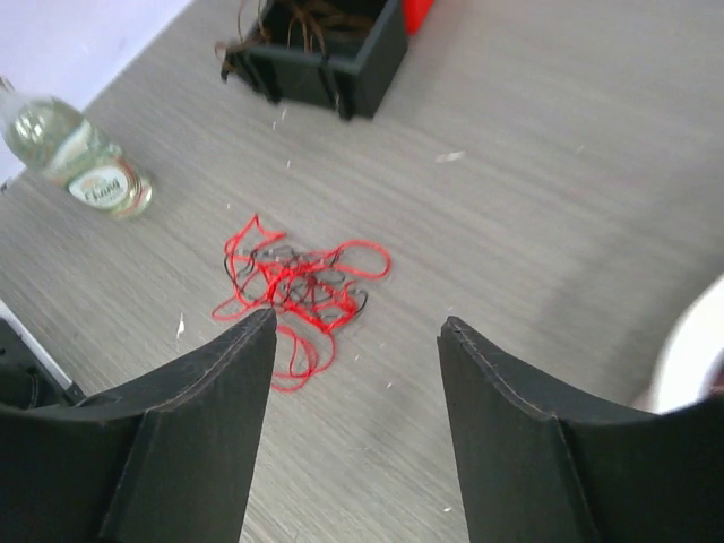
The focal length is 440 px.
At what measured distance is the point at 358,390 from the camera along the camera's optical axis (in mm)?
348

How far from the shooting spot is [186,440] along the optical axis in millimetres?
77

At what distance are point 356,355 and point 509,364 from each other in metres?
0.266

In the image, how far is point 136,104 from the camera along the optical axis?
0.524 meters

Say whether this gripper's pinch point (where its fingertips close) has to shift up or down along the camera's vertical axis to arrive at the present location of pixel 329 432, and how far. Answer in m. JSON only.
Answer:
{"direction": "down", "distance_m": 0.107}

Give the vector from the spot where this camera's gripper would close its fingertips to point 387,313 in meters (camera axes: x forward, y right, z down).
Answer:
(0.217, 0.022, 0.017)

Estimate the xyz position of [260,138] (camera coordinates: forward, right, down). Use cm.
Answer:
(46.3, -10.8, -13.9)

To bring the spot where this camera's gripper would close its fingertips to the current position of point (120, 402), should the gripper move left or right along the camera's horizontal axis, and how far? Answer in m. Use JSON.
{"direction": "left", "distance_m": 0.038}

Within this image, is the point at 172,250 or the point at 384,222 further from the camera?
the point at 172,250

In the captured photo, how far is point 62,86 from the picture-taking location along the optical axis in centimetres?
57.1

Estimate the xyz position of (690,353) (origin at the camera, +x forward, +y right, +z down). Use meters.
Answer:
(0.180, 0.135, 0.034)

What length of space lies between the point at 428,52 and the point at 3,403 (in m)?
0.507

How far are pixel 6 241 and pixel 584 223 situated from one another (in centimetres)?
59.0

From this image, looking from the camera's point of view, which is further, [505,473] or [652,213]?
[652,213]

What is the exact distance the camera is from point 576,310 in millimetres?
336

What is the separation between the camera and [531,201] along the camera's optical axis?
376 mm

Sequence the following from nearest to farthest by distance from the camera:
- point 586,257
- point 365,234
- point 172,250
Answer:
point 586,257, point 365,234, point 172,250

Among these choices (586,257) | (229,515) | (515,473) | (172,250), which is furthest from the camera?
(172,250)

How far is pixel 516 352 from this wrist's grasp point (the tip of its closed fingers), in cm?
22.4

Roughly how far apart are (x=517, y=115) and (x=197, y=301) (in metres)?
0.343

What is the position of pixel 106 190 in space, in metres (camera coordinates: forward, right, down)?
(0.411, -0.240, -0.075)

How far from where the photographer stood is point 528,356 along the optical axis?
332 millimetres

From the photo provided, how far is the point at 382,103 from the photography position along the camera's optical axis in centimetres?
44.8

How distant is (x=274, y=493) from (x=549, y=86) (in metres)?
0.428

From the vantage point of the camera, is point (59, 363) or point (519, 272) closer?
point (519, 272)

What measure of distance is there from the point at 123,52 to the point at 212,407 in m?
0.661

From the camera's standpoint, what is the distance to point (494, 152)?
0.401 m
